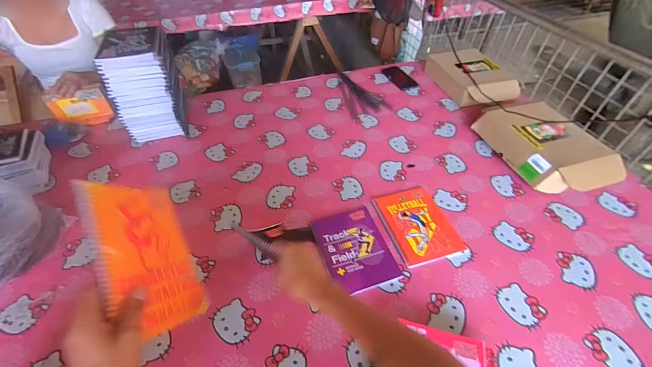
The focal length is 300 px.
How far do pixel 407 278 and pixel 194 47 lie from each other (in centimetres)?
230.7

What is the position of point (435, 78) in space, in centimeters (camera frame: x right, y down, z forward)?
(43.7, -41.9, 120.8)

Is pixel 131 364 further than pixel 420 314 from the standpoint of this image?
No

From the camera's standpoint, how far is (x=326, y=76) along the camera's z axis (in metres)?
1.272

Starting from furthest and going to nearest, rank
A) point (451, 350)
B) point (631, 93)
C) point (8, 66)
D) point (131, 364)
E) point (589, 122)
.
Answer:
point (8, 66) → point (589, 122) → point (631, 93) → point (451, 350) → point (131, 364)

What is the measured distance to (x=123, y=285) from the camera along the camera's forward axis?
354 mm

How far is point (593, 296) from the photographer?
0.628 m

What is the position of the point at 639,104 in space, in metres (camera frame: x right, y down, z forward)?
(0.896, -0.225, 0.867)

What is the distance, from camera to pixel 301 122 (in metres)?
1.051

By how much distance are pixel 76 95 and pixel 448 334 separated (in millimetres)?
1280

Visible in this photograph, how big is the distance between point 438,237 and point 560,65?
825 mm

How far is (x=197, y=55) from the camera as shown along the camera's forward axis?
2200mm

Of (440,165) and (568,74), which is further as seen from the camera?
(568,74)

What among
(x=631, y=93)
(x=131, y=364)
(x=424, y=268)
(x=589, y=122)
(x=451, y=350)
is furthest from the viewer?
(x=589, y=122)

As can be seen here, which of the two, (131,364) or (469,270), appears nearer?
(131,364)

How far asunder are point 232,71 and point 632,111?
219.9cm

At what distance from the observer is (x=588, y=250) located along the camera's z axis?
70.1 centimetres

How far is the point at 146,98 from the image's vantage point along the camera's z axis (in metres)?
0.903

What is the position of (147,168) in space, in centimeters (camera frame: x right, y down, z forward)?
(-52.9, -4.5, 90.0)

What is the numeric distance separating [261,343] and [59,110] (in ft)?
3.387

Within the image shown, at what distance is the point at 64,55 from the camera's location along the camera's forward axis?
1.140 metres

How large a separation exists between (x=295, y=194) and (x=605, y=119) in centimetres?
100.8

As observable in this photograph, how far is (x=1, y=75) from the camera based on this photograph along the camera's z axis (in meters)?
1.870
